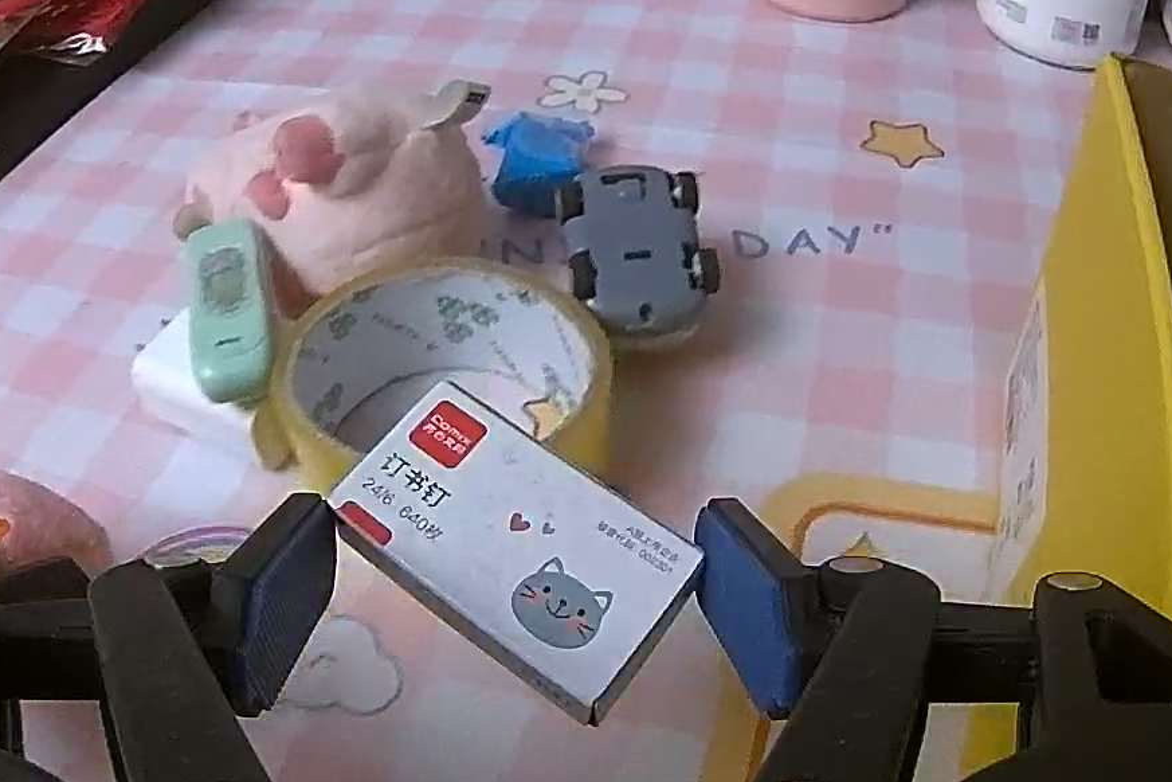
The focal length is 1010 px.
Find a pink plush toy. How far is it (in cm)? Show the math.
Position in the image: (355, 184)
Edges: (312, 104), (367, 269)
Apparent size = √((367 − 312)² + (269 − 104)²) = 174 px
Actual size ≈ 5.3 cm
Distance = focal length × actual size ÷ apparent size = 1010 × 5.3 ÷ 174 = 30.8 cm
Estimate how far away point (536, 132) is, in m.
0.380
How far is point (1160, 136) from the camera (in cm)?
22.2
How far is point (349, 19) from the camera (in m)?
0.526
